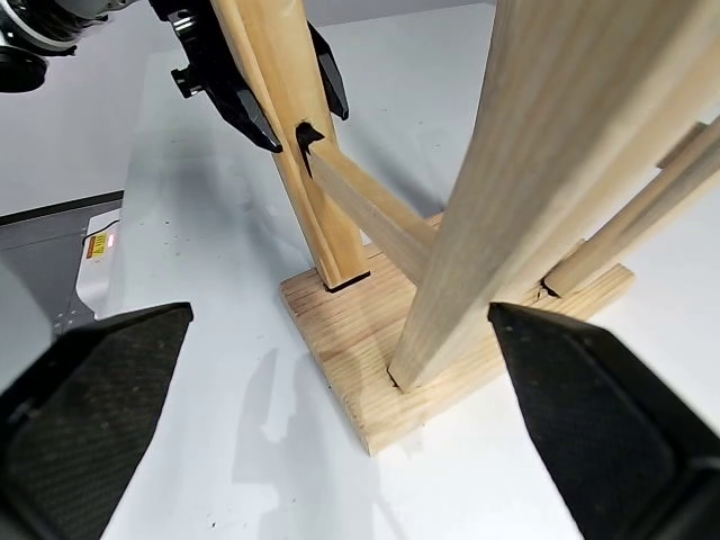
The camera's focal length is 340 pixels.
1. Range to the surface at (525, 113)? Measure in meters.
0.074 m
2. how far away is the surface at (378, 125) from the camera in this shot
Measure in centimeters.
45.0 cm
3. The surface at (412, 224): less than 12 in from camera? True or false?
true
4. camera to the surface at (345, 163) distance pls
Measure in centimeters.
17.3 cm
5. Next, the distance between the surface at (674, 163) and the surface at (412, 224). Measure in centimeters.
15.2 cm
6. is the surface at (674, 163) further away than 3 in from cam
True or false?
true
